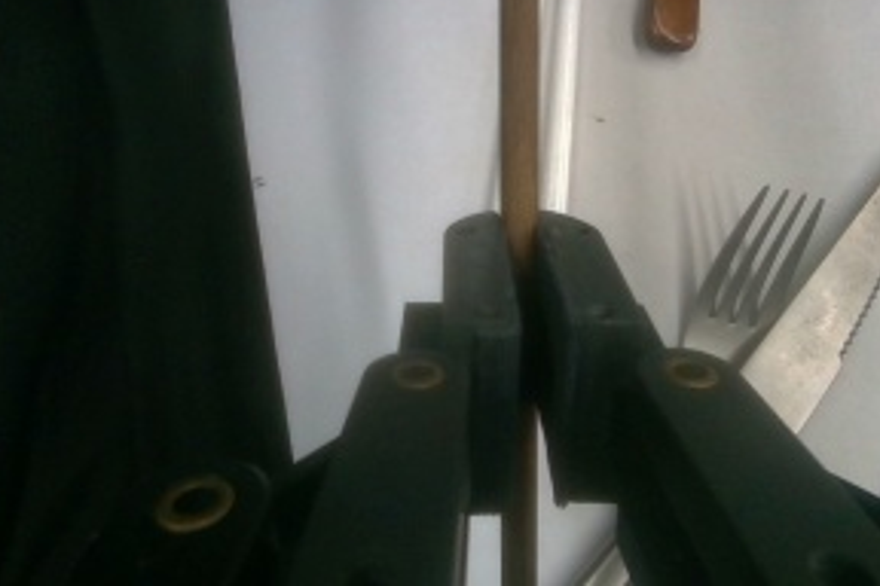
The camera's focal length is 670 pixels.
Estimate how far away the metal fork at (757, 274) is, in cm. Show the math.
Actual size ≈ 2.1 cm
Endpoints: (717, 259), (786, 285)
Size in pixels = √((786 − 717)² + (285 − 259)²) = 74 px
Depth = focal length × actual size / size in pixels = 670 × 2.1 / 74 = 19.0 cm
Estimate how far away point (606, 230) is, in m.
0.19
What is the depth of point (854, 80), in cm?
20.3
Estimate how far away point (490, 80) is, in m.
0.19
